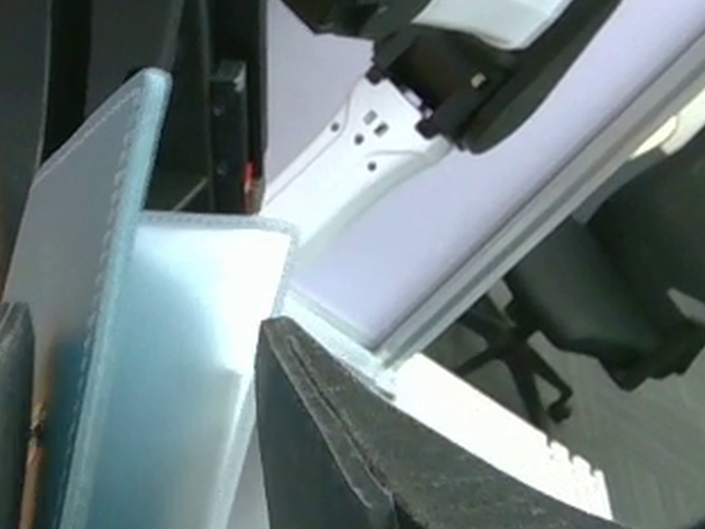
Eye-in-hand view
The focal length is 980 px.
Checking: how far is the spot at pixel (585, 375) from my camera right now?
approximately 340.7cm
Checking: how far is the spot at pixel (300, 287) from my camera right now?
approximately 100.2cm
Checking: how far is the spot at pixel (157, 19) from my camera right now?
approximately 20.5cm
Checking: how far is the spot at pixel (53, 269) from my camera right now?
approximately 15.9cm
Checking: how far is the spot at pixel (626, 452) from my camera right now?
approximately 321.5cm
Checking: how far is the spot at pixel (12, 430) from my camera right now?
approximately 12.8cm
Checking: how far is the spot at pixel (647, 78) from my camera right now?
approximately 87.1cm
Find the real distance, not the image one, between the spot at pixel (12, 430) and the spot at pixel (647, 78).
approximately 81.5cm
